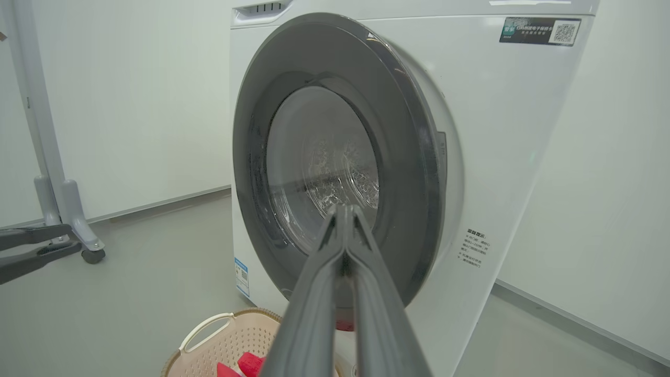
Next, the distance between the surface at 352,37 and the surface at 514,140.

20.3 centimeters

Which object has the greater depth, the surface at 220,37 or the surface at 557,295?

The surface at 220,37

Estimate the distance from the camera to the surface at 346,361.

51.6 centimeters

For this image, is the camera closer to the surface at 352,37 or not, when compared with the surface at 107,19?

Yes

Of the surface at 275,151 and the surface at 514,140, which is a longer way from the camera?

The surface at 275,151

Kindly provide the distance between the surface at 107,19 and the surface at 275,151.

75.4 centimeters

